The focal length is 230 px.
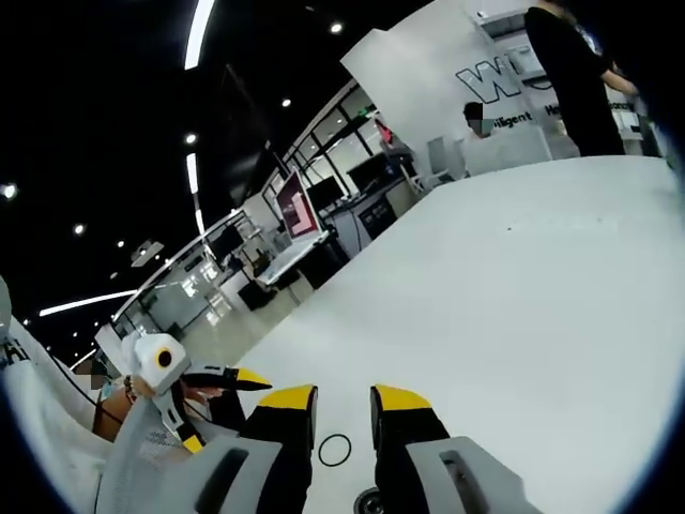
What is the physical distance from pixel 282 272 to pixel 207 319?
4.813 metres

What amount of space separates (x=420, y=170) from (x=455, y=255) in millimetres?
2179

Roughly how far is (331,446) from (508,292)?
307 mm

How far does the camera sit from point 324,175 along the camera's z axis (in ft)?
13.760

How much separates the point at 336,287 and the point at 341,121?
147.98 inches

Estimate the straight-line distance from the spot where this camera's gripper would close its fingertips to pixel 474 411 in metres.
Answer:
0.145

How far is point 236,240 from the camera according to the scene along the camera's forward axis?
341.6 centimetres

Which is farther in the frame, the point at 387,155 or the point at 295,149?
the point at 295,149

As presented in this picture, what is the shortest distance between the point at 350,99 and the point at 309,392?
4.006 metres

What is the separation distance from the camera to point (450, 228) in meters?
0.538

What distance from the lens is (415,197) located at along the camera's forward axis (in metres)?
2.380

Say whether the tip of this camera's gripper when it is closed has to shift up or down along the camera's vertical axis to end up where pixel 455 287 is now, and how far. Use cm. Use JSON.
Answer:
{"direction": "up", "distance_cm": 4.2}

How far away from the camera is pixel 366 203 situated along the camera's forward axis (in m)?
2.154

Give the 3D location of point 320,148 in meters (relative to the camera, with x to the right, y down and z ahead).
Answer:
(-0.471, -2.473, 3.883)

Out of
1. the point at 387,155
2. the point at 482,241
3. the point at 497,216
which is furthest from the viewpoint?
the point at 387,155

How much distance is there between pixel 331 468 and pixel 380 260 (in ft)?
1.670

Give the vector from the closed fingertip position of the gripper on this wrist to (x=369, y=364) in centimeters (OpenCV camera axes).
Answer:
(3.2, 6.5, 18.0)

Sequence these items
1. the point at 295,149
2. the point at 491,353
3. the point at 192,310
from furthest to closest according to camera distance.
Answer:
1. the point at 192,310
2. the point at 295,149
3. the point at 491,353

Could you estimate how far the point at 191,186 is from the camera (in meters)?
2.651

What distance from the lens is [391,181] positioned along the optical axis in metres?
2.306

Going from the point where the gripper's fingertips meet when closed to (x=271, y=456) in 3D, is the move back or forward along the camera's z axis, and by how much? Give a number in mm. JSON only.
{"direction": "back", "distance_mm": 79}

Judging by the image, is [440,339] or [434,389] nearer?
[434,389]

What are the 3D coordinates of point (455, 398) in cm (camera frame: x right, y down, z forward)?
(11.4, 12.7, 18.9)

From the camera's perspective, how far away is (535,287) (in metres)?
0.231

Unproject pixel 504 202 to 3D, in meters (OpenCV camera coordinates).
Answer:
(0.435, -0.198, 0.481)

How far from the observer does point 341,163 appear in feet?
12.533

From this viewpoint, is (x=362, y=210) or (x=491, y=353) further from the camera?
(x=362, y=210)
